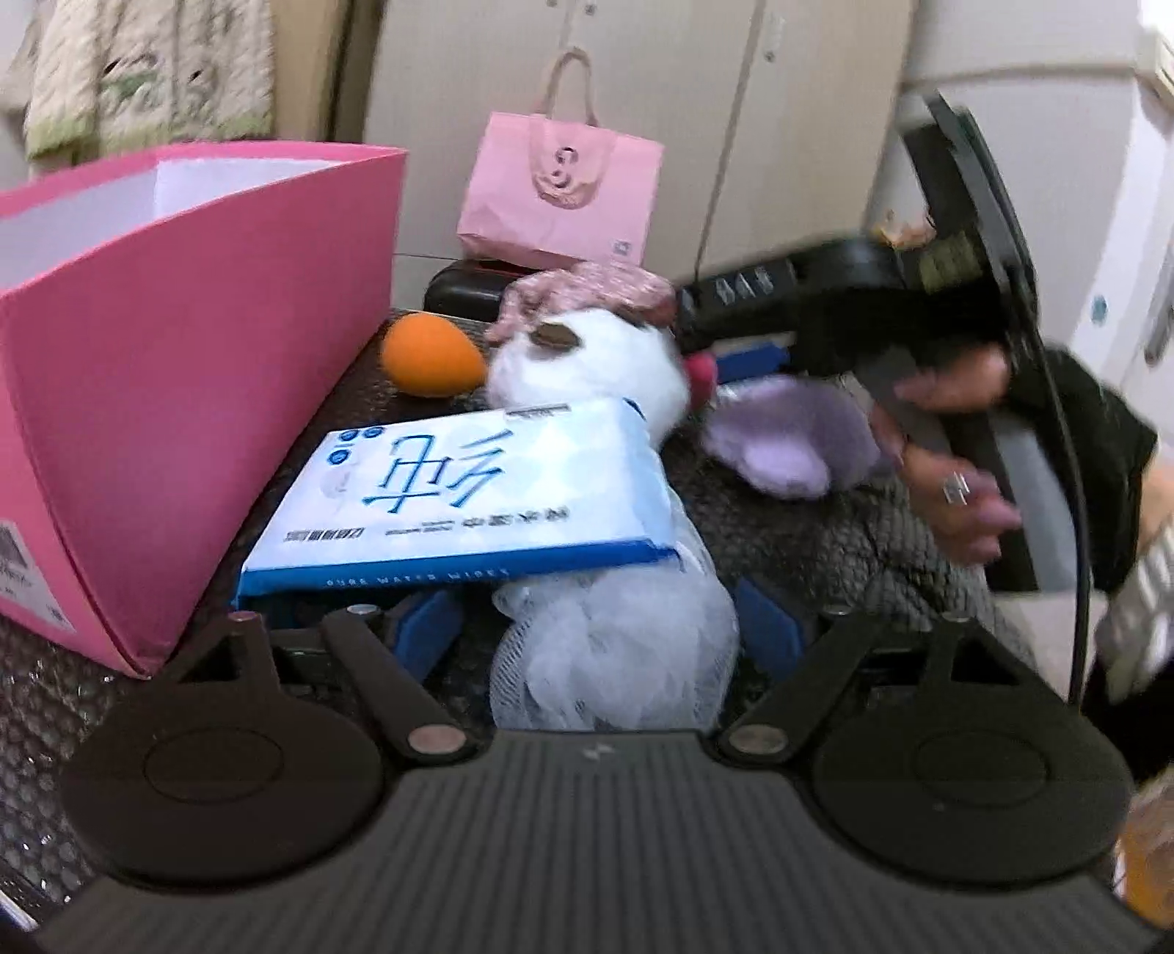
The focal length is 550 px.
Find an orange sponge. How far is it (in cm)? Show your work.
Position in the image: (430, 357)
Endpoints: (434, 314), (434, 398)
Size in pixels = 398 − 314 = 84 px
Actual size ≈ 4.0 cm
Distance from the camera = focal length × actual size / size in pixels = 550 × 4.0 / 84 = 26.2 cm
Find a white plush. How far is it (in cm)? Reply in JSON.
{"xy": [587, 366], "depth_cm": 19.2}
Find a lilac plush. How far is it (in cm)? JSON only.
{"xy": [789, 439], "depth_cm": 22.9}
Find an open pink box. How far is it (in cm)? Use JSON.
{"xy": [169, 366], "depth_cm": 10.5}
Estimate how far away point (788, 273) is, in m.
0.17
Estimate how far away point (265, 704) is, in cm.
5.8
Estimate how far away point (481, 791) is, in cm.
5.0
